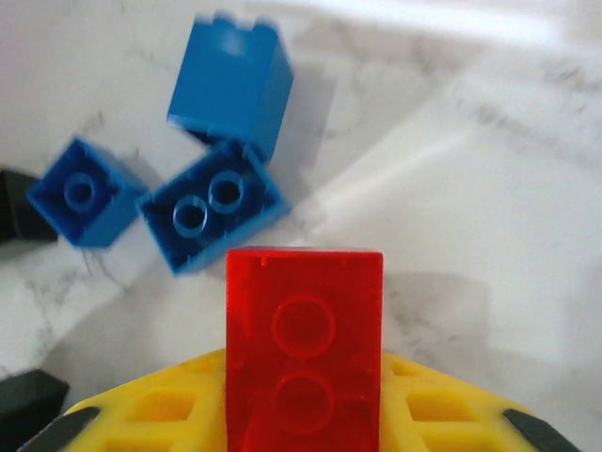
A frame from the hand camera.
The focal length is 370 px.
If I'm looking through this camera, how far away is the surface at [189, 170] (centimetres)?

13.4 cm

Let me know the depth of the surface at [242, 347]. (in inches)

2.8 in

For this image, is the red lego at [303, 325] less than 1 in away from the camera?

nope

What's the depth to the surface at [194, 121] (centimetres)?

12.6 cm

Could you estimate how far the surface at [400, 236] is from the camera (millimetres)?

143 mm

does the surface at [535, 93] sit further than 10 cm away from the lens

yep

